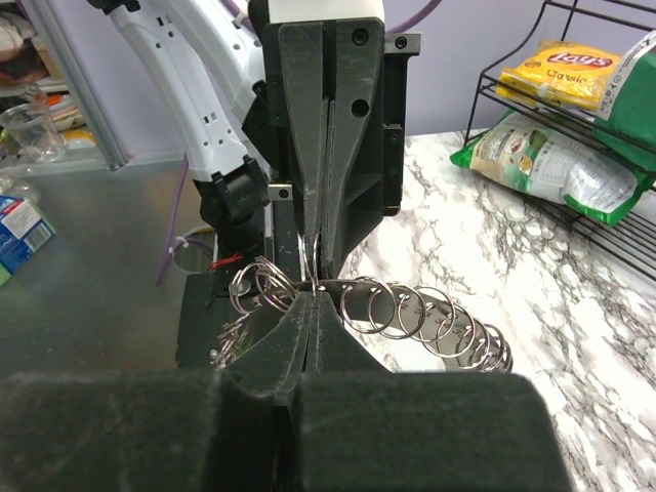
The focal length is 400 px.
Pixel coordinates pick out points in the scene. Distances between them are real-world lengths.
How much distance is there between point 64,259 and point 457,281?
58.6 centimetres

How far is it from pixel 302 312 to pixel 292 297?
0.148ft

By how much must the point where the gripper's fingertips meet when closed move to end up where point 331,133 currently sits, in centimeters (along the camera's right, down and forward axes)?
(0.6, -7.1, 3.2)

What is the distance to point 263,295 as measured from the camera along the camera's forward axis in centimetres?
17.2

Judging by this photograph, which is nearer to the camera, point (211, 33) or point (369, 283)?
point (369, 283)

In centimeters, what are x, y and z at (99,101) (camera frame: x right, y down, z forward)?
(-40.5, -25.7, 69.9)

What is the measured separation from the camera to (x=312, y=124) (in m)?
0.182

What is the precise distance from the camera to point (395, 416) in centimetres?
3.1

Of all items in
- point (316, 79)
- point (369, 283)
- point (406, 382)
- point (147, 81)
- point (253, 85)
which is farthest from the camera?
point (147, 81)

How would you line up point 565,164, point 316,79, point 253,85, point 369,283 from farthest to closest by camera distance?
1. point 565,164
2. point 253,85
3. point 316,79
4. point 369,283

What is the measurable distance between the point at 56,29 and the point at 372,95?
657mm

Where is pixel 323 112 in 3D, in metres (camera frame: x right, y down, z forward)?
(-0.003, -0.062, 0.184)

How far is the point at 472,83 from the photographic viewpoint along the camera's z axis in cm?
76.5

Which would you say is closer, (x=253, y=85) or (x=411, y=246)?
(x=253, y=85)

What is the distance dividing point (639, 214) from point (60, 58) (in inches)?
37.00

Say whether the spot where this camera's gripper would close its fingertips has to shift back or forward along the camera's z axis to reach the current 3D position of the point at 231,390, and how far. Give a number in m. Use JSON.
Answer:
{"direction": "back", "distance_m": 0.109}

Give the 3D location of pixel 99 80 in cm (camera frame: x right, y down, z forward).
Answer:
(-39.4, -28.6, 67.9)

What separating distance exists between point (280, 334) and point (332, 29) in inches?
5.98

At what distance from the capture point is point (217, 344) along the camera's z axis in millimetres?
496

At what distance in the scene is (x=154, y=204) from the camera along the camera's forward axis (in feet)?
2.265

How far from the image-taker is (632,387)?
439 millimetres

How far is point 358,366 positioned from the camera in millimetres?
81

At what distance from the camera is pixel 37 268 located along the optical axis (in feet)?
1.968

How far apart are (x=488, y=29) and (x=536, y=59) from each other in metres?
0.125

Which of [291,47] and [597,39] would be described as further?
[597,39]

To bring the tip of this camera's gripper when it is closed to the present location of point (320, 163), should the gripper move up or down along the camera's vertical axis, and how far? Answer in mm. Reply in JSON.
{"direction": "up", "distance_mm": 57}

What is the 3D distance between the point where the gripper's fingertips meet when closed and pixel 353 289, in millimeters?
18
